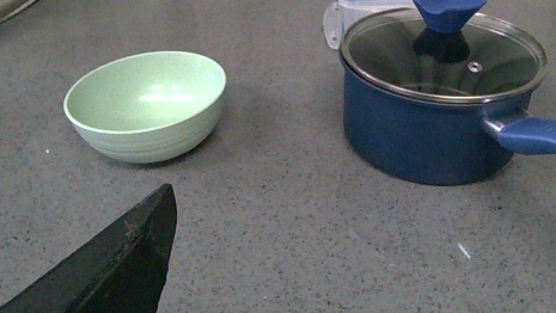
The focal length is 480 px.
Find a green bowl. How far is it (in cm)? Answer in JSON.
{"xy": [145, 108], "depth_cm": 45.9}
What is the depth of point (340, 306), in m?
0.293
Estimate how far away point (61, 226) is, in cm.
34.7
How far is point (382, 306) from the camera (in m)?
0.293
